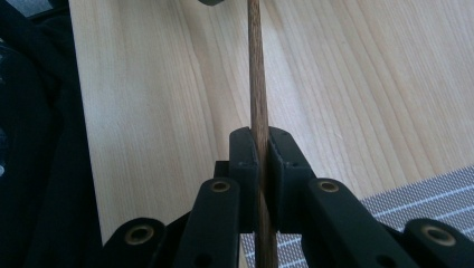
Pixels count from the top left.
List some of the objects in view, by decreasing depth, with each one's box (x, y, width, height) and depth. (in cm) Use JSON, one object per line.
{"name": "black object", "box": [0, 0, 102, 268], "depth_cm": 17.5}
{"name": "gray woven placemat", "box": [241, 166, 233, 102], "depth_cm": 16.7}
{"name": "black object", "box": [95, 127, 379, 141], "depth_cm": 6.7}

